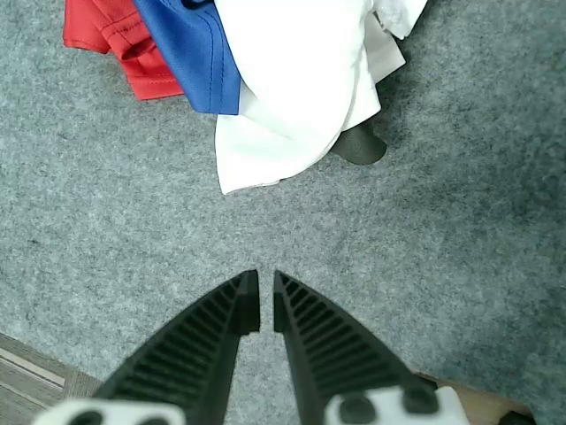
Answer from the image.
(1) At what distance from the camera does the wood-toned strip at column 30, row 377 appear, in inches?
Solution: Estimated at 45.4 in.
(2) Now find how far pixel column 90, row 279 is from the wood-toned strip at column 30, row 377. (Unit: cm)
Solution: My estimate is 113.0 cm.
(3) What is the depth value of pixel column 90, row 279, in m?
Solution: The camera is 0.286 m from pixel column 90, row 279.
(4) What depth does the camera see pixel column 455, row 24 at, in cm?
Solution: Close to 22.3 cm.
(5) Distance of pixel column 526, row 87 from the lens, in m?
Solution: Looks like 0.216 m.
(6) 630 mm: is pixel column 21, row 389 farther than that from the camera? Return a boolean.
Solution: True
